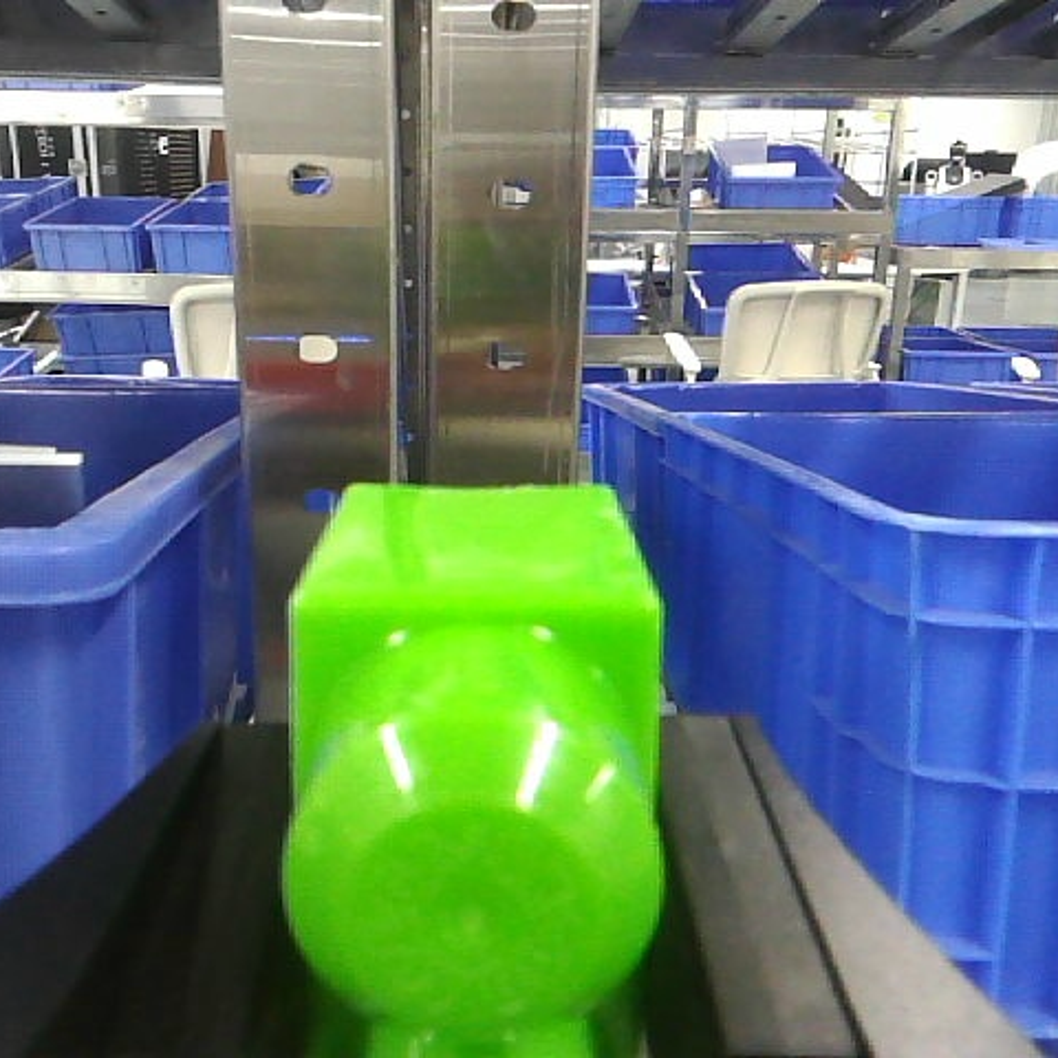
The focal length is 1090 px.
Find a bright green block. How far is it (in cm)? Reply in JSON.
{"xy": [474, 730], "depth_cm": 8.1}
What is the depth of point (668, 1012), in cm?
8.2
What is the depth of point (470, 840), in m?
0.08
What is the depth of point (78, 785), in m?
0.29
